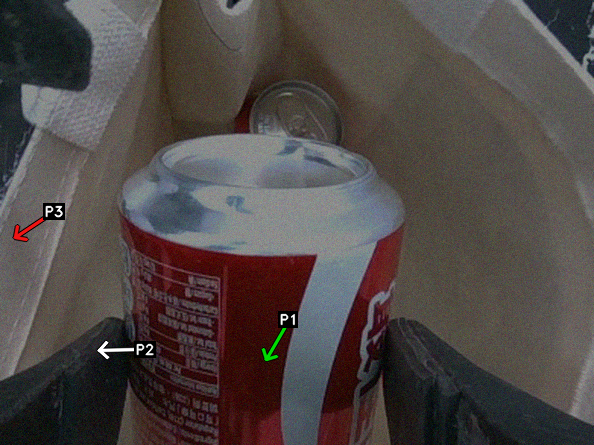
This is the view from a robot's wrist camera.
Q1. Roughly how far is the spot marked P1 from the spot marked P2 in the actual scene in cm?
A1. 3.3 cm.

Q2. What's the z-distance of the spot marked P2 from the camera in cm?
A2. 11.7 cm.

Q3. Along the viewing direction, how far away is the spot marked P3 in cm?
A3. 15.7 cm.

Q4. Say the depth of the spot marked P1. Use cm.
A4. 11.8 cm.

